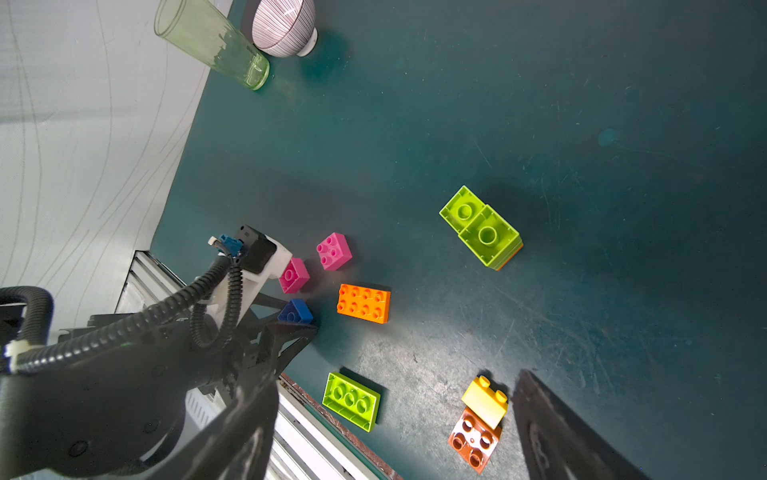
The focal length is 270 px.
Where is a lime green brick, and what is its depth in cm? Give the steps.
Position in the image: (464, 205)
Endpoints: (451, 199), (472, 219)
Apparent size = sqrt((472 - 451)^2 + (219 - 199)^2) = 29 px
Physical size ≈ 2.7 cm
Distance from the camera = focal length * physical size / apparent size = 270 * 2.7 / 29 = 25.1 cm
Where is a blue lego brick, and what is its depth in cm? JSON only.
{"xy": [302, 314], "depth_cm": 33.6}
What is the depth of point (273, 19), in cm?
43.1
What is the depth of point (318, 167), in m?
0.391
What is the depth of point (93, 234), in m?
0.545
